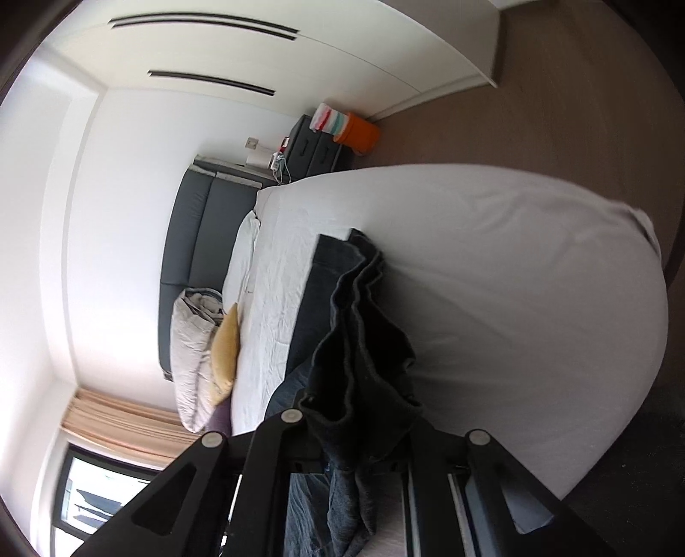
Camera-to-pixel (246, 259) range?
A: 11.19m
B: 2.85m
C: 1.44m
D: 5.65m

C

Where along the depth axis is pixel (442, 136), counting from the camera?
A: 1.24m
B: 0.87m
C: 0.61m

B

Give the depth of pixel (482, 133) relative to the camera.
A: 0.68m
B: 1.02m
C: 1.52m

A

Quick sanity check: pixel (172, 135) more than 0.8m out from the camera?
A: No
B: Yes

B

Tell me how far into the scene pixel (155, 454) sits, measured from the camera.
A: 0.88m
B: 2.83m
C: 1.58m

C

Which is nearer in depth, pixel (250, 256) or pixel (387, 450)?
A: pixel (387, 450)
B: pixel (250, 256)

A

Roughly how far is pixel (482, 133) from pixel (442, 136) in the actual scene?
A: 0.05m
B: 0.13m
C: 0.08m
D: 0.22m

D

